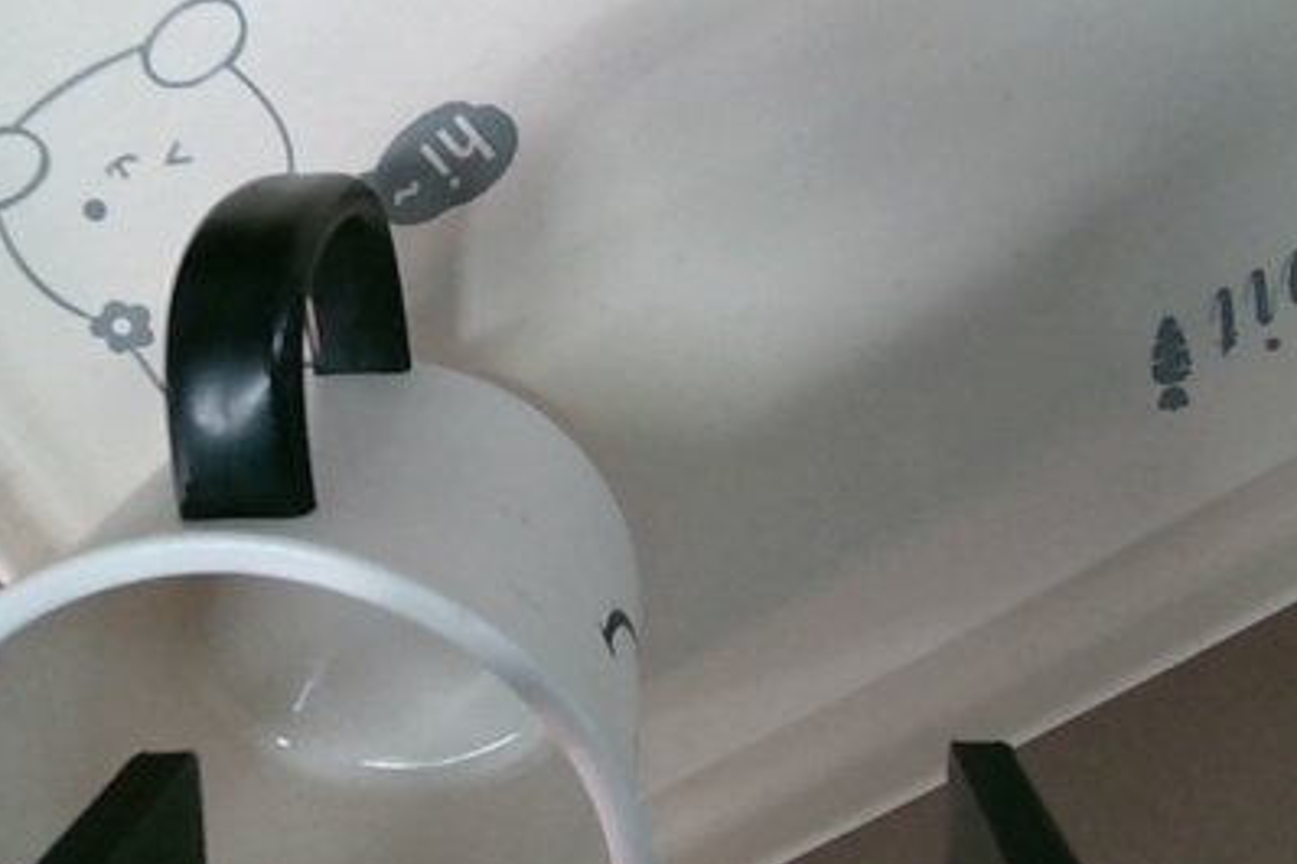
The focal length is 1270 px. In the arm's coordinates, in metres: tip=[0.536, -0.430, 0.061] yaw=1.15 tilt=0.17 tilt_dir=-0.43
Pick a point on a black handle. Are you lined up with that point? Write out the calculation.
Black handle: pixel (294, 252)
Spot straight below the gripper: (583, 775)
Error right in the image ≈ -0.033 m
Error up in the image ≈ 0.069 m
Image right, in the arm's axes = (cos(yaw), sin(yaw)) = (cos(1.15), sin(1.15)) = (0.408, 0.913)
Image up, in the arm's axes = (-sin(yaw), cos(yaw)) = (-0.913, 0.408)
Move = error right × image right + error up × image up = -0.033 × (0.408, 0.913) + 0.069 × (-0.913, 0.408) = (-0.076, -0.002) m
New position = tip + move = (0.536, -0.430) + (-0.076, -0.002) = (0.460, -0.432) m
Distance to move = √((-0.076)² + (-0.002)²) = 0.076 m
Lined up (within 0.02 m)? 0.076 ≥ 0.02, so no
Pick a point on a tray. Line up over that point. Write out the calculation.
Tray: pixel (995, 24)
Spot straight below the gripper: (583, 775)
Error right in the image ≈ 0.067 m
Error up in the image ≈ 0.091 m
Image right, in the arm's axes = (cos(yaw), sin(yaw)) = (cos(1.15), sin(1.15)) = (0.408, 0.913)
Image up, in the arm's axes = (-sin(yaw), cos(yaw)) = (-0.913, 0.408)
Move = error right × image right + error up × image up = 0.067 × (0.408, 0.913) + 0.091 × (-0.913, 0.408) = (-0.056, 0.098) m
New position = tip + move = (0.536, -0.430) + (-0.056, 0.098) = (0.480, -0.332) m
Distance to move = √((-0.056)² + 0.098²) = 0.113 m
Already lined up (within 0.02 m)? 0.113 ≥ 0.02, so no
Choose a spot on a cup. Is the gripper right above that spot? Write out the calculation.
Cup: pixel (438, 692)
Spot straight below the gripper: (583, 775)
Error right in the image ≈ -0.032 m
Error up in the image ≈ -0.029 m (as if seen from straight overhead; perspective puts the point's pixel above the landing spot)
Image right, in the arm's axes = (cos(yaw), sin(yaw)) = (cos(1.15), sin(1.15)) = (0.408, 0.913)
Image up, in the arm's axes = (-sin(yaw), cos(yaw)) = (-0.913, 0.408)
Move = error right × image right + error up × image up = -0.032 × (0.408, 0.913) + (-0.029) × (-0.913, 0.408) = (0.013, -0.041) m
New position = tip + move = (0.536, -0.430) + (0.013, -0.041) = (0.549, -0.471) m
Distance to move = √(0.013² + (-0.041)²) = 0.043 m
Lined up (within 0.02 m)? 0.043 ≥ 0.02, so no
